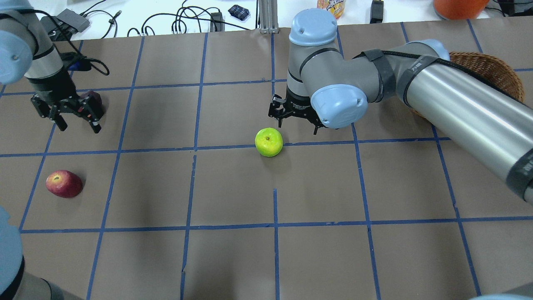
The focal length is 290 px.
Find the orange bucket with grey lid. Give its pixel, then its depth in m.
(456, 10), 1.095 m
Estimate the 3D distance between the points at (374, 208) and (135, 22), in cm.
119.1
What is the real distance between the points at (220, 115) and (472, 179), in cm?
75.7
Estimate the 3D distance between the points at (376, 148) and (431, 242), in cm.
28.6
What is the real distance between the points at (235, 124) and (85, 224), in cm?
51.2
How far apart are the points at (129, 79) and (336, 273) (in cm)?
91.1
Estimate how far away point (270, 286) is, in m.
0.721
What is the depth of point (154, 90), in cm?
99.5
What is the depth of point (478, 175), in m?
0.810
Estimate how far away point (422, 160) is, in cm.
83.6
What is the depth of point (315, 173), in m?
0.838
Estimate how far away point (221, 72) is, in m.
1.010
